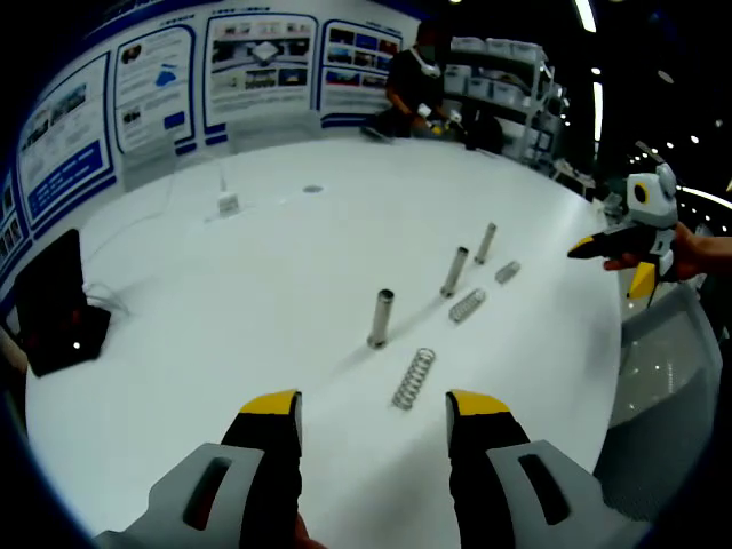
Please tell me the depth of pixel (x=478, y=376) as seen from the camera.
18.2 cm
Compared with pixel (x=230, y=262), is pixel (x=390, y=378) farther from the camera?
no
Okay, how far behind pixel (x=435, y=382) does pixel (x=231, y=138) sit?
53.7 cm
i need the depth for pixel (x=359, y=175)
54.3 cm
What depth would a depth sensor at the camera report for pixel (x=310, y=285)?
24.8 cm
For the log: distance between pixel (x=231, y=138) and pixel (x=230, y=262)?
78.5 cm
